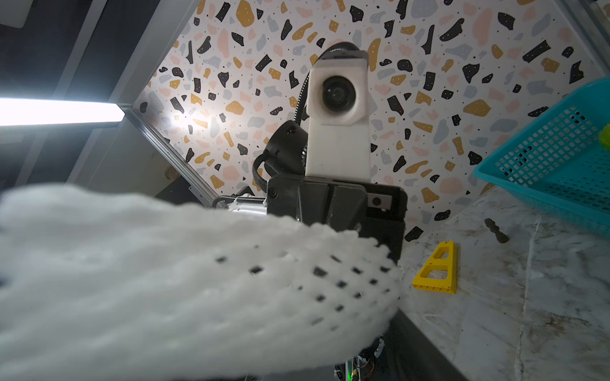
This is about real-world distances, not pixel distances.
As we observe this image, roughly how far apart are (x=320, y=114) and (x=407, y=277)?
569 mm

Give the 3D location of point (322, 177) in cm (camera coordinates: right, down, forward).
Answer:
(1.3, -1.0, 17.7)

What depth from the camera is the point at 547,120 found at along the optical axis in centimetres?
47.6

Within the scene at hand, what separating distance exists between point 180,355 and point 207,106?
81.7 centimetres

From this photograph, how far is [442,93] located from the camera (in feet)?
2.051

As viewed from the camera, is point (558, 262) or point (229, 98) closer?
point (558, 262)

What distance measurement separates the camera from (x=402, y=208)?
16.5cm

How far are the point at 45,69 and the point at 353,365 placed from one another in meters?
2.486

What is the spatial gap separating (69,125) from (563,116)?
1.133 meters

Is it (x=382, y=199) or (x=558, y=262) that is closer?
(x=382, y=199)

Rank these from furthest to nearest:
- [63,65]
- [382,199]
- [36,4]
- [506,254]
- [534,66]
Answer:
[63,65] → [36,4] → [534,66] → [506,254] → [382,199]

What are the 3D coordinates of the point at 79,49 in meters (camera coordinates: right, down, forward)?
(-1.605, -0.937, 1.562)

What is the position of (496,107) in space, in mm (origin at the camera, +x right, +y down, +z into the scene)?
(508, -206, 610)

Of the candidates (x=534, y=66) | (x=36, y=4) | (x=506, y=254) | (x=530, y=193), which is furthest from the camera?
(x=36, y=4)

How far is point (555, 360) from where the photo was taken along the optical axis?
0.295m

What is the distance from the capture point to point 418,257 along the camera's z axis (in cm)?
60.7

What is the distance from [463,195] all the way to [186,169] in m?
0.900

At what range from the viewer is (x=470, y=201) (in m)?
0.681

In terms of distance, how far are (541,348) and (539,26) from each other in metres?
0.656

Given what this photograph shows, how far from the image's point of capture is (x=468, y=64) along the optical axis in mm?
597

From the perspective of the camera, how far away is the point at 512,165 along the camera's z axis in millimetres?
500

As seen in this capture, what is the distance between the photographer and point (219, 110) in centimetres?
74.2

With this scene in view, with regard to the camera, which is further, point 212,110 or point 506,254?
point 212,110
